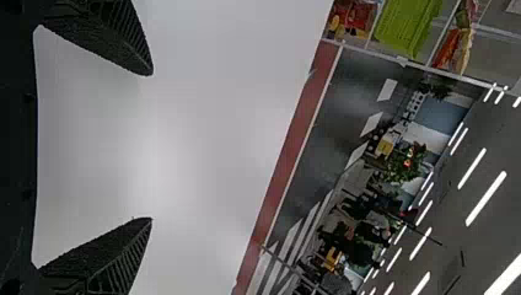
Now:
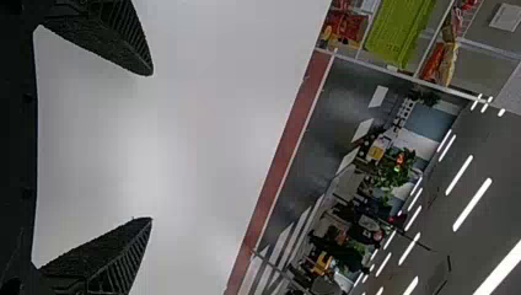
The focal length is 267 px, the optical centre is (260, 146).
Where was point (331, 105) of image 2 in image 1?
[339, 99]
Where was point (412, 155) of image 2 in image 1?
[422, 149]
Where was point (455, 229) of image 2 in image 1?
[468, 224]
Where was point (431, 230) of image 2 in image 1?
[443, 225]
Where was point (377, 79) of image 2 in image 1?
[386, 72]
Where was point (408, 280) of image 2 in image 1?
[420, 276]
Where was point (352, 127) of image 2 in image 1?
[360, 121]
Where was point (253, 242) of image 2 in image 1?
[262, 238]
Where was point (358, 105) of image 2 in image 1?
[366, 99]
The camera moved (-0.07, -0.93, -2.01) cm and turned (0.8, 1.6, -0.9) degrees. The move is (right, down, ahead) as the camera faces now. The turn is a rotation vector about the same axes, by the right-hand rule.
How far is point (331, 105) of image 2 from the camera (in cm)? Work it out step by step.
Same point in image 1: (339, 99)
Lens distortion: small
Without the rotation = (339, 99) rotated by (-0.8, -1.6, 0.9) degrees = (331, 104)
Disparity in y = 104 - 105 = -1 px, too small to triangulate
Depth by eye: about 343.0 cm
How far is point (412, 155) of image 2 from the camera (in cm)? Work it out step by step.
Same point in image 1: (422, 149)
Lens distortion: small
Without the rotation = (422, 149) rotated by (-0.8, -1.6, 0.9) degrees = (412, 155)
Disparity in x = 412 - 412 = 0 px, too small to triangulate
Depth by eye: about 851.9 cm
